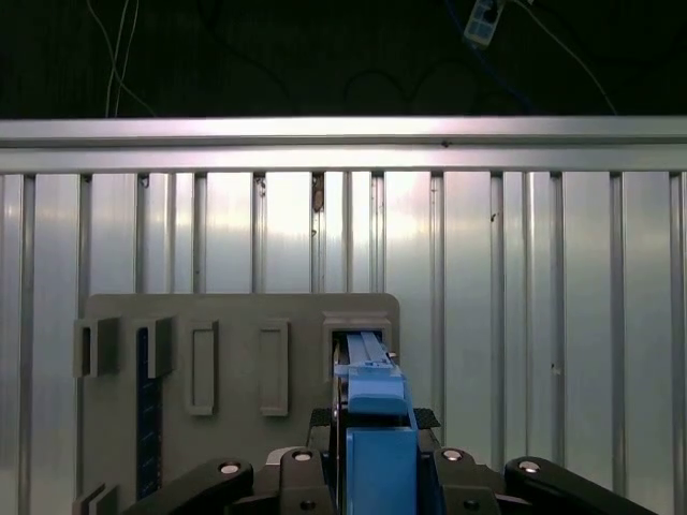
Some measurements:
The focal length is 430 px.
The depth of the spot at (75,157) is 29.0 centimeters.
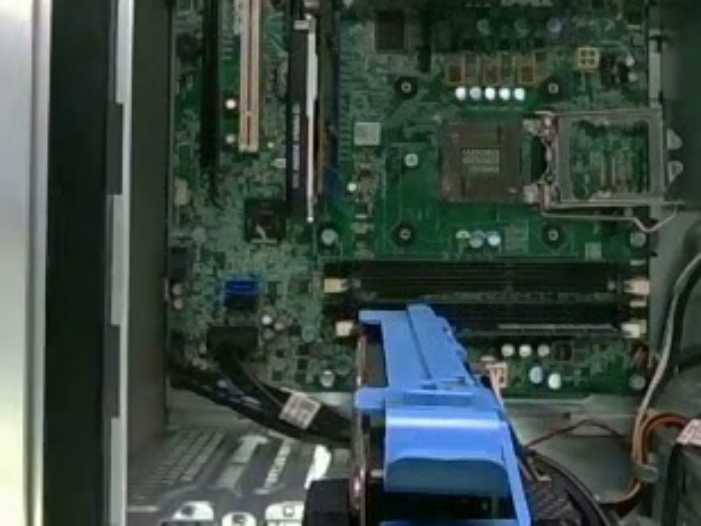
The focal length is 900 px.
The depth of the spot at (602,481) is 46.1 centimeters.
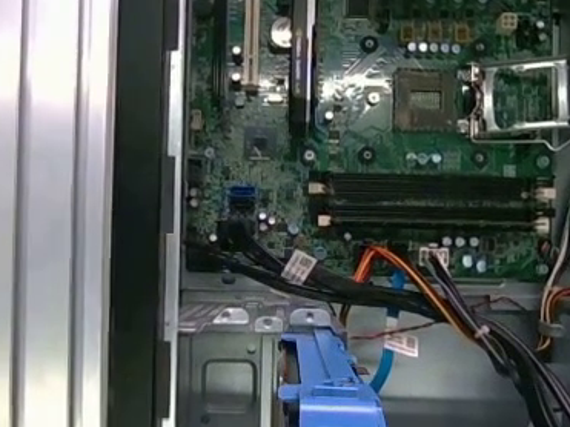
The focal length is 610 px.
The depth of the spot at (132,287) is 24.6 centimeters.
